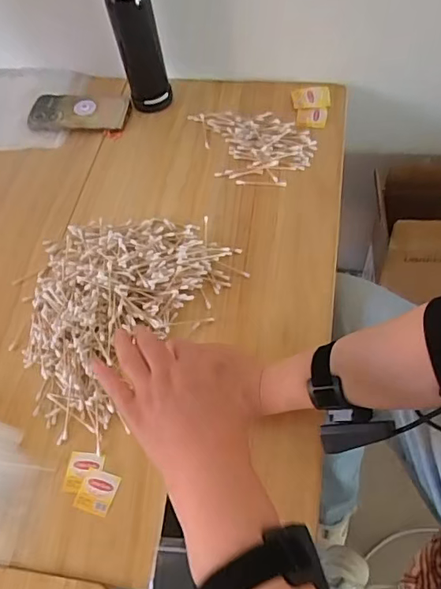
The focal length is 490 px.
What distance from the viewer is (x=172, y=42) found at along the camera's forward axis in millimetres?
827

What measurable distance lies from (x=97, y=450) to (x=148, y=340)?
199mm

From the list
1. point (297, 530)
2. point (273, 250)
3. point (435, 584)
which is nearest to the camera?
point (297, 530)

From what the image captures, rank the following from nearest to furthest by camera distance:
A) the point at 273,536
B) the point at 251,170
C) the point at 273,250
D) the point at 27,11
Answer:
the point at 273,536 → the point at 273,250 → the point at 251,170 → the point at 27,11

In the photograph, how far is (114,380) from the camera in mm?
385

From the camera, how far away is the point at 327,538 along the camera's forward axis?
79.7 centimetres

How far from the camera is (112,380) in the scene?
15.16 inches

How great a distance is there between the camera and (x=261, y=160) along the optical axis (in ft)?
2.398

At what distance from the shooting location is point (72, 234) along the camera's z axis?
69.2cm

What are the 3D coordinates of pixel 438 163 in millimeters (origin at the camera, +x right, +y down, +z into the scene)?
(395, -233, 887)

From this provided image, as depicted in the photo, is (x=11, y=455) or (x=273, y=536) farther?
(x=11, y=455)

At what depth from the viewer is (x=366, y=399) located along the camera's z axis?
0.440 meters

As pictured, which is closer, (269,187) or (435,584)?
(435,584)

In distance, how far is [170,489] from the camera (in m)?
0.330

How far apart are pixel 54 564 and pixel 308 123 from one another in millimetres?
676

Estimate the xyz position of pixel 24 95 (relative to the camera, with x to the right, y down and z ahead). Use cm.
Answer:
(-31.6, -31.9, 83.4)

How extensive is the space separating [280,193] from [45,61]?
0.563 meters

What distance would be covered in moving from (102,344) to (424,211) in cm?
69.3

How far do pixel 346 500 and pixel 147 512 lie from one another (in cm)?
42.4

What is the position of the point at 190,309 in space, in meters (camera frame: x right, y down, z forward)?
(-0.036, 0.020, 0.607)

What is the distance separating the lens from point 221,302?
0.619 metres

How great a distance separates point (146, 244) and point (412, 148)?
557mm
